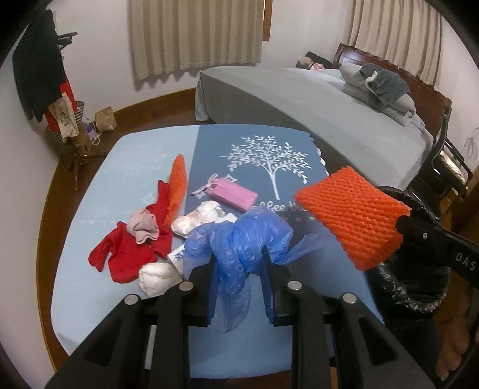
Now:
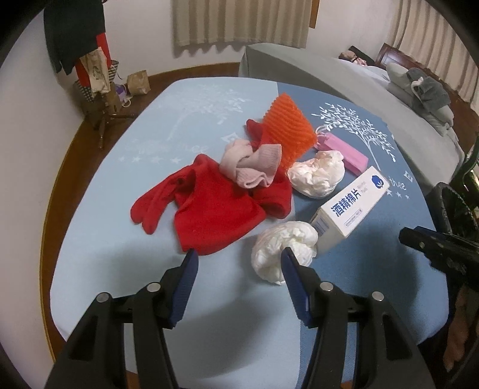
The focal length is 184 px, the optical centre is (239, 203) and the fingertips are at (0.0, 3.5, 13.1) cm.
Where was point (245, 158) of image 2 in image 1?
[137, 224]
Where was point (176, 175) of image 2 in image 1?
[108, 236]
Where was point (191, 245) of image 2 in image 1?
[117, 278]
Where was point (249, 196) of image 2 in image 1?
[148, 245]
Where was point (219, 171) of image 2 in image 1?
[128, 232]
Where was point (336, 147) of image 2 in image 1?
[223, 192]
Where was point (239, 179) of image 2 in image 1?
[136, 238]
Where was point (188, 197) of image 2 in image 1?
[114, 250]
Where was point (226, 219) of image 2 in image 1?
[134, 261]
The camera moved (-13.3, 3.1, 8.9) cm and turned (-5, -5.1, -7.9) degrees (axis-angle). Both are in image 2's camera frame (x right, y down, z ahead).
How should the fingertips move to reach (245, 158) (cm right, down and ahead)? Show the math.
Same point in image 1: (137, 224)
Lens distortion: too large to triangulate
Estimated depth ~ 16.0 cm
Right of the camera ~ 0.6 cm
Down from the camera ~ -4.1 cm
Offset = (right, down, depth) - fingertips = (0.6, -4.1, 16.0) - (0.0, 3.5, 13.1) = (0.6, -7.6, 2.9) cm
Between the fingers? no
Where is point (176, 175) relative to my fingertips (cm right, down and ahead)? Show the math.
Same point in image 1: (108, 236)
Lens distortion: too large to triangulate
Estimated depth ~ 16.6 cm
Right of the camera ~ -6.0 cm
Down from the camera ~ -2.7 cm
Offset = (right, down, depth) - fingertips = (-6.0, -2.7, 16.6) - (0.0, 3.5, 13.1) = (-6.0, -6.2, 3.5) cm
Between the fingers? no
